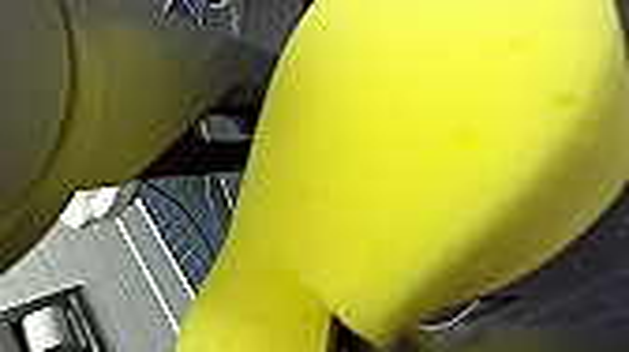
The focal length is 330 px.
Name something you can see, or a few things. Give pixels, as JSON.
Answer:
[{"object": "bright yellow sponge", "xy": [421, 170]}]

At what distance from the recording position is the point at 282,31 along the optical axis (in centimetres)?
50.8

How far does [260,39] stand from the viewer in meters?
0.53
